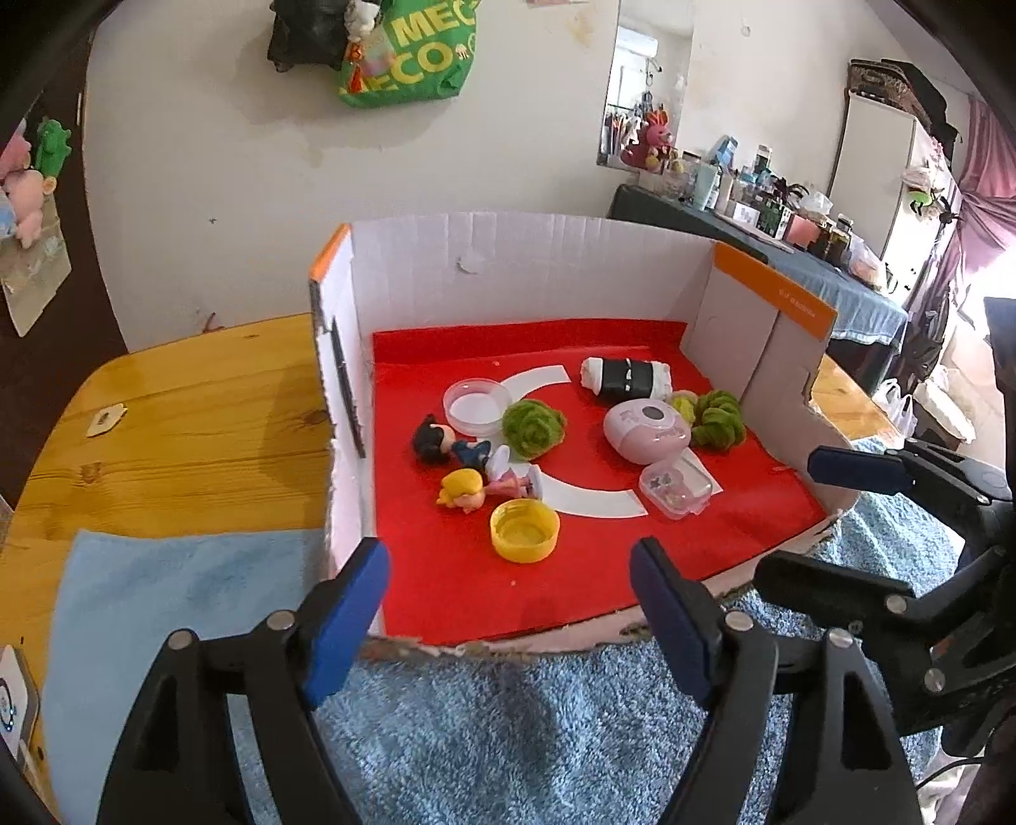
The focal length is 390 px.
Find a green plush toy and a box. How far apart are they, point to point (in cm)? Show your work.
Green plush toy: at (531, 425), depth ≈ 20.8 cm
Box: at (756, 336), depth ≈ 24.3 cm
Gap across the image ≈ 18.8 cm
Depth gap = 24.3 − 20.8 = 3.5 cm
Straight-line distance = √(gap across the image² + depth gap²) = √(18.8² + 3.5²) = 19.1 cm
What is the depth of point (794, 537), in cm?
16.1
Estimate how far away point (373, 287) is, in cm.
23.2
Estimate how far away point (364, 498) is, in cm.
19.5
